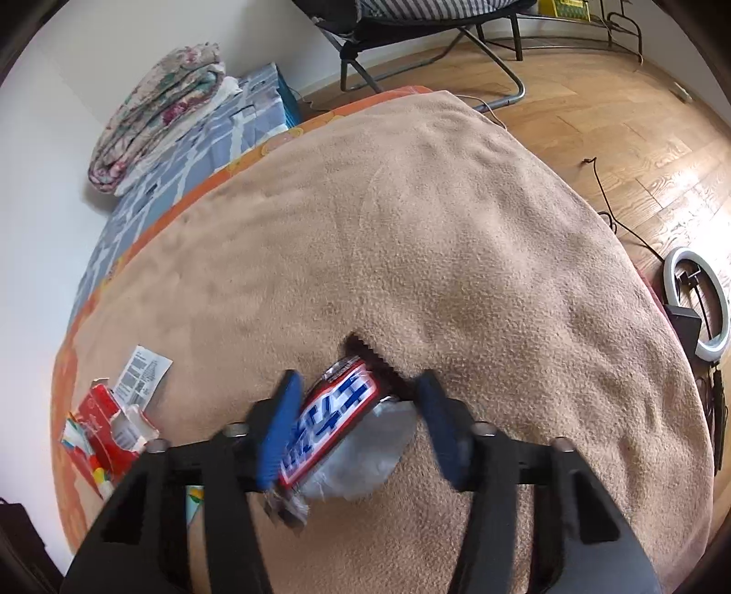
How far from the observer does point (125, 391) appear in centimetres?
18.0

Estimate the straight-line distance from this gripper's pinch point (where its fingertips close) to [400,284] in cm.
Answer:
5.2

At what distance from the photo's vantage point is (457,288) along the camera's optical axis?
0.132 metres

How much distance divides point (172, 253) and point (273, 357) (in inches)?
7.77

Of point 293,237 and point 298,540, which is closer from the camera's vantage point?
point 298,540

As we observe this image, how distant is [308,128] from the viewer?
11.99 inches

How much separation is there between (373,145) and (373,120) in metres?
0.051

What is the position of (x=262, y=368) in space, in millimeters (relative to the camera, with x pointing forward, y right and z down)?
(148, -54, 36)

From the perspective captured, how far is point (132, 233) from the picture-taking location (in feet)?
1.566

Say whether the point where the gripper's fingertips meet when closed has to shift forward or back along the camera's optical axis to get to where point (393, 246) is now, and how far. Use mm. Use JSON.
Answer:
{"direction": "forward", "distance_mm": 24}

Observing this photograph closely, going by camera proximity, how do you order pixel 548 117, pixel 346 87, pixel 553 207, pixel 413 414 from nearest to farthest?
pixel 413 414 → pixel 553 207 → pixel 548 117 → pixel 346 87

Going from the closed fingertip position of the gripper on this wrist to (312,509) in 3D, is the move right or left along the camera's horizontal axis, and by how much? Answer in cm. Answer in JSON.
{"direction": "left", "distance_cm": 2.4}

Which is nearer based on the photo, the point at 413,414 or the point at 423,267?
the point at 413,414

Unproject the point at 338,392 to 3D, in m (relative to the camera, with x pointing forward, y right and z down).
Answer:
(0.101, -0.008, 0.033)

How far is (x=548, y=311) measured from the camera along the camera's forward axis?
11.2cm

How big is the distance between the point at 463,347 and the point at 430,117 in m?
0.210

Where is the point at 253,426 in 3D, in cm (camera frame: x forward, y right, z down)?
(7.6, -3.3, 3.8)

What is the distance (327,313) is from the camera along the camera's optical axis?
14.8 cm

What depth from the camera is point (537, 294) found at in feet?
0.386

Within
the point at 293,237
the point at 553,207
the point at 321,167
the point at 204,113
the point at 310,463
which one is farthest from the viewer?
the point at 204,113

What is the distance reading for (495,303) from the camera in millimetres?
123

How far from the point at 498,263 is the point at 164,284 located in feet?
0.918

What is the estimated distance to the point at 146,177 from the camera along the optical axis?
2.325 feet

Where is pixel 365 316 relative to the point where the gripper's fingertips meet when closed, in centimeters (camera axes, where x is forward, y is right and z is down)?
(1.2, 0.2, -3.0)

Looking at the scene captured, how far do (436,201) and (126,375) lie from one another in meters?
0.301

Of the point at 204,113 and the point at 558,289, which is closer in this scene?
the point at 558,289

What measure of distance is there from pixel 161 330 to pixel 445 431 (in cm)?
23.2
